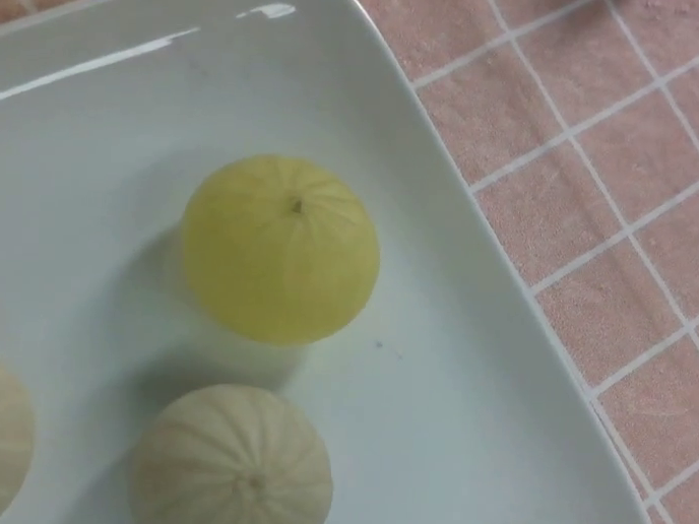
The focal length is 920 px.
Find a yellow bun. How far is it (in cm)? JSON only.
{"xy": [281, 248], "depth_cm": 23.4}
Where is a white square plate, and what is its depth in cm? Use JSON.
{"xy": [513, 457], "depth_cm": 28.0}
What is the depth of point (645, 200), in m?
0.338
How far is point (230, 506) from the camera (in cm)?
21.0
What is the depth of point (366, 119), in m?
0.300
